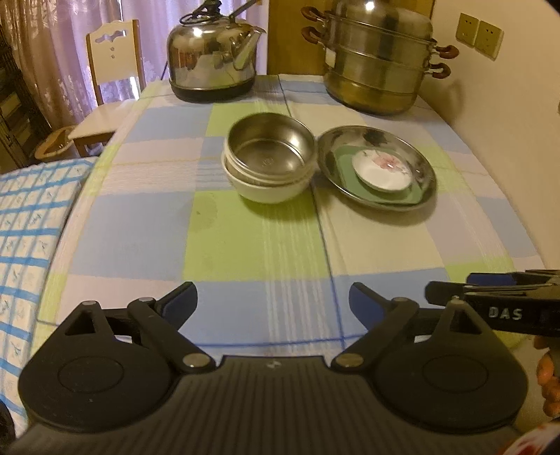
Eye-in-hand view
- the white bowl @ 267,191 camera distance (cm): 31
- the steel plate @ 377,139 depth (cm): 44
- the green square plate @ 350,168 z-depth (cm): 42
